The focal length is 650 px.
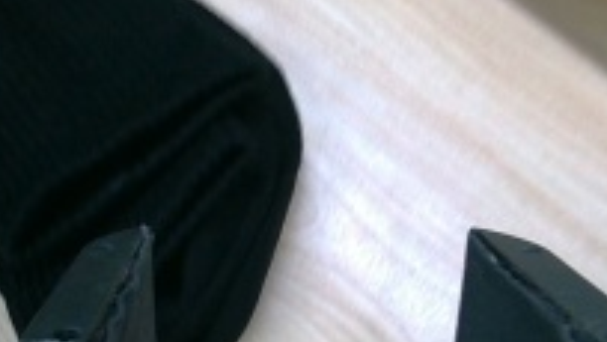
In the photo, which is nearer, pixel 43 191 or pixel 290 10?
pixel 43 191

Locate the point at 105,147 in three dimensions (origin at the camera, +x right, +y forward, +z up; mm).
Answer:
(-53, 172, 6)

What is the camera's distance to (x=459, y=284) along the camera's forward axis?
0.164m

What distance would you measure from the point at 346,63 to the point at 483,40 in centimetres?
3.8

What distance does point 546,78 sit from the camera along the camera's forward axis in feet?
0.594

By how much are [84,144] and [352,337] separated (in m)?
0.087

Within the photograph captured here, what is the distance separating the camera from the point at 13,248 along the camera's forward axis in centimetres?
16.5

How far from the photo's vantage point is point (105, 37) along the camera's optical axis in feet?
0.604

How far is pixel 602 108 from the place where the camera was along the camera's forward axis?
0.178 meters

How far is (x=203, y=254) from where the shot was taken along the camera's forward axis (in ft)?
0.549

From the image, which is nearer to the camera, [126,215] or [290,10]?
[126,215]

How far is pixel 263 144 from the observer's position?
0.570 feet

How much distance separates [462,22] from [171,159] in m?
0.089

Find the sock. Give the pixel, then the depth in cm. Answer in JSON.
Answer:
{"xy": [69, 102], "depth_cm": 17.7}

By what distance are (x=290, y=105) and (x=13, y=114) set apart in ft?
0.251

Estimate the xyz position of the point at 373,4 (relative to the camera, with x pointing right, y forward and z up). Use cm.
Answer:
(1.9, 19.0, 4.6)

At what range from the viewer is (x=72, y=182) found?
0.553 feet
